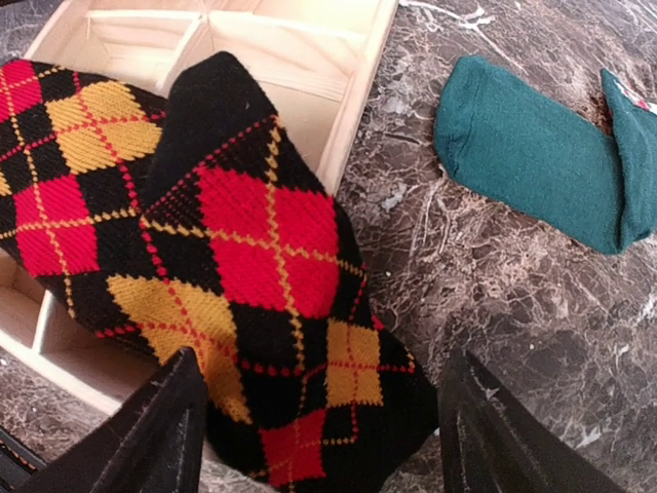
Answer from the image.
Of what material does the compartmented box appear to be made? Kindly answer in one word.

Wood

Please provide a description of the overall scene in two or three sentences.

A black sock with a red and yellow argyle pattern lies over a pale, divided wooden box, between the dark fingers of a gripper. To the right, a folded teal sock rests on a brown, marble-patterned surface with pale veins.

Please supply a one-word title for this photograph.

Socks

Tell me the sideways distance I'd have to cover to line up with the argyle socks at (246, 247).

1.9 cm to the left

